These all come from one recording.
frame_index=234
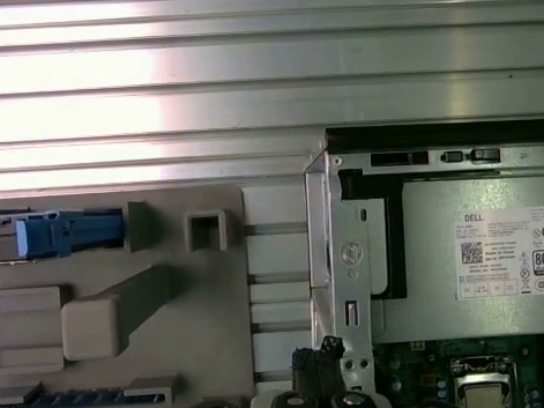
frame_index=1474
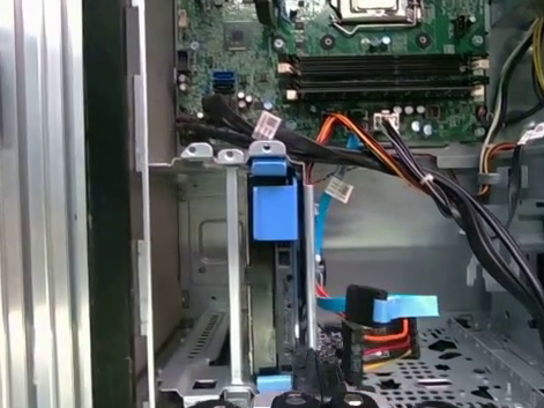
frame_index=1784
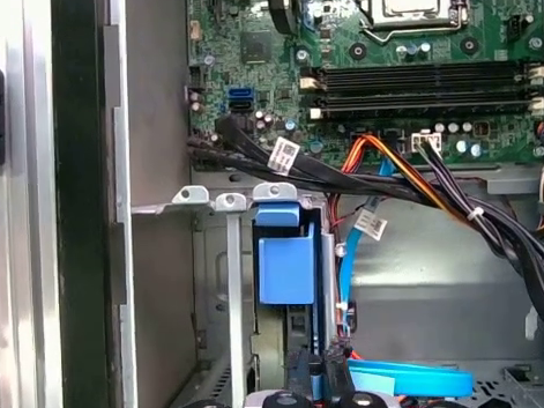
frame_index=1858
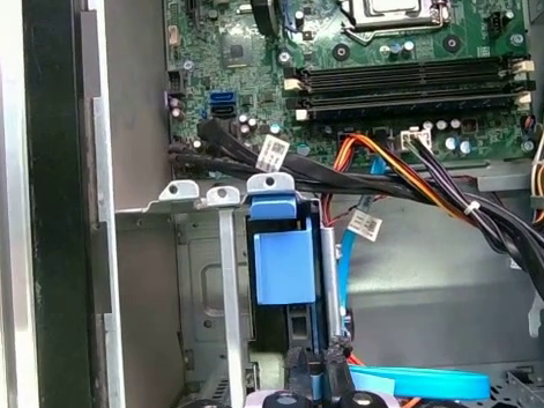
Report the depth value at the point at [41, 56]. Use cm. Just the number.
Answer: 15.7
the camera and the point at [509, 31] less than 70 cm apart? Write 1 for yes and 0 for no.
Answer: 1
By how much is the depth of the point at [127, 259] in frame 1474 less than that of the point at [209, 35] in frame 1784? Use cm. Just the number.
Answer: 11.4
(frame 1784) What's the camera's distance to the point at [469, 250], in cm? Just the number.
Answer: 32.3
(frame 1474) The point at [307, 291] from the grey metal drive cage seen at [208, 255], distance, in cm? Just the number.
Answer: 16.1
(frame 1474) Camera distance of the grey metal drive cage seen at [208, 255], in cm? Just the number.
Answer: 37.8
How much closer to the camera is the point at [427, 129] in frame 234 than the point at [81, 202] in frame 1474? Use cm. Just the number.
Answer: 18.3
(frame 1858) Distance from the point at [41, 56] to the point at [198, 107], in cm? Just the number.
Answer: 15.8
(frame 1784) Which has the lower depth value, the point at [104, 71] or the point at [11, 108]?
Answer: point at [104, 71]
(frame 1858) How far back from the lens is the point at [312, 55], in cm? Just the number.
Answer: 30.6
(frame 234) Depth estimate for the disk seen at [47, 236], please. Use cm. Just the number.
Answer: 22.3
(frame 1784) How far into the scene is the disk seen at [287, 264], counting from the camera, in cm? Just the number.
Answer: 18.1
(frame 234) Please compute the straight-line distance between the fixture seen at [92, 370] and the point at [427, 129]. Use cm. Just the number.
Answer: 31.5
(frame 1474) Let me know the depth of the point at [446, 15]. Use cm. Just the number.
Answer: 34.9
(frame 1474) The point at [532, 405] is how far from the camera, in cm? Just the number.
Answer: 23.3
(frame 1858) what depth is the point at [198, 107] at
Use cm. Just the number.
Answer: 31.1
